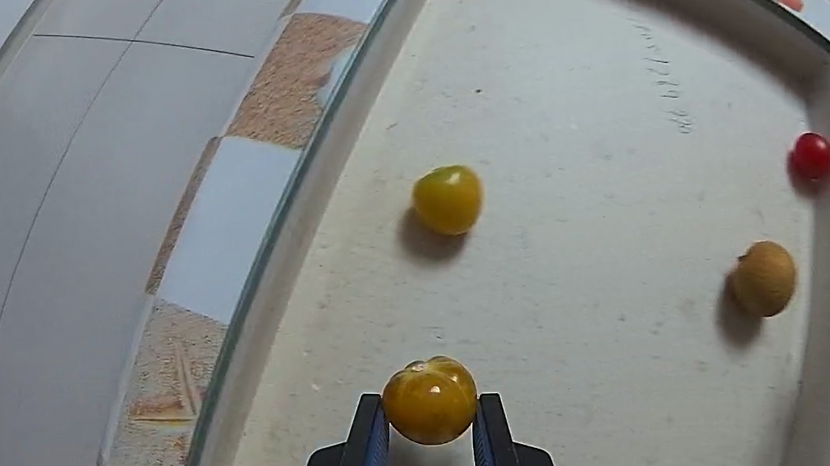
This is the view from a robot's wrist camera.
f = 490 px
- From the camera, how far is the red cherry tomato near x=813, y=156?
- about 168 millimetres
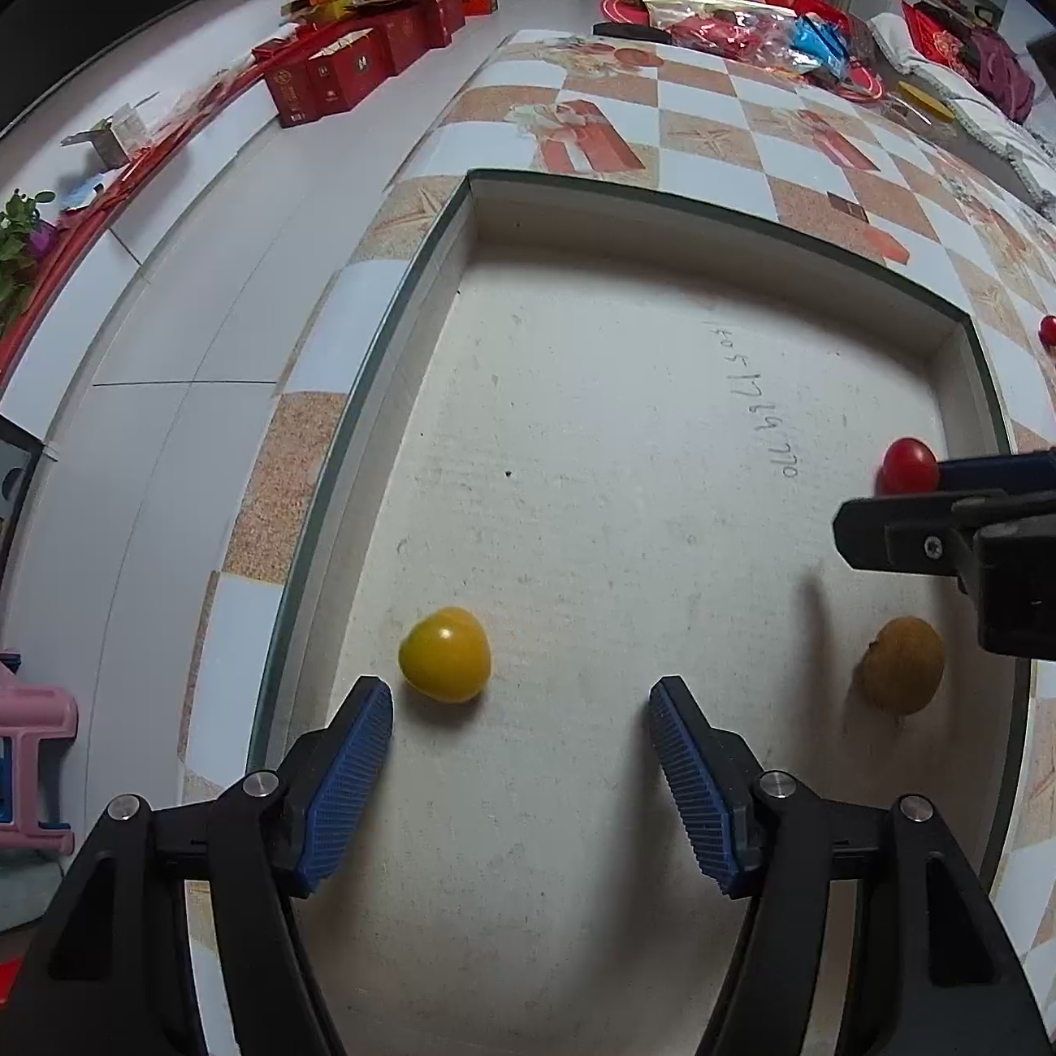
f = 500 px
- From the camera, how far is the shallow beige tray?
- about 148 millimetres
